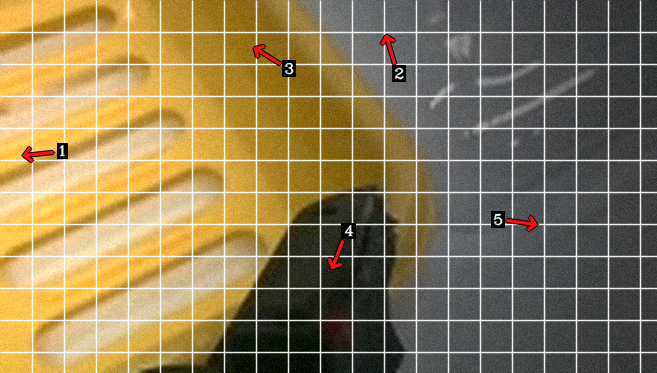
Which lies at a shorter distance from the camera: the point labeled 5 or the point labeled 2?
The nearer one is the point labeled 5.
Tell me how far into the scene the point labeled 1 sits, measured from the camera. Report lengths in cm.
That's 17.7 cm.
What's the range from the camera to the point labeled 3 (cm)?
About 17.2 cm from the camera.
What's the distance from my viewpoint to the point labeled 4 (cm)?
About 8.7 cm from the camera.
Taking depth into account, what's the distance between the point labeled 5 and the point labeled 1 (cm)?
Straight line: 10.3 cm.
